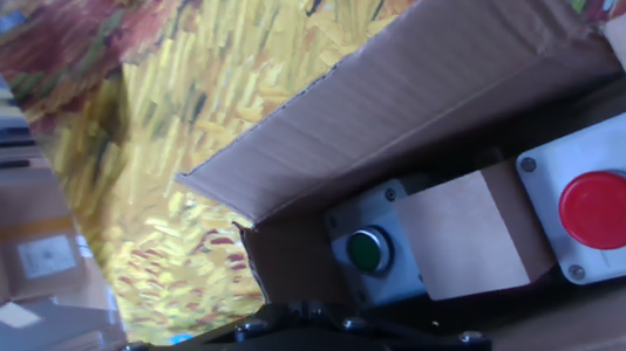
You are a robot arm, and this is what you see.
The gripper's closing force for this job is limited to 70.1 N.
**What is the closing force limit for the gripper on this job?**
70.1 N

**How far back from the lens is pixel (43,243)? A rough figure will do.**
1.56 m

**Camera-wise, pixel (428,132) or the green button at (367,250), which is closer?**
Pixel (428,132)

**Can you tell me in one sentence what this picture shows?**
An open cardboard box holding two push-button units, one green and one red, with a wooden-looking block between them, sits on a colourful painted-style surface.

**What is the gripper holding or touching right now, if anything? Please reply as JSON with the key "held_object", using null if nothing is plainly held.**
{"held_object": null}

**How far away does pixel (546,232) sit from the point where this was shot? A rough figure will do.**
0.27 m

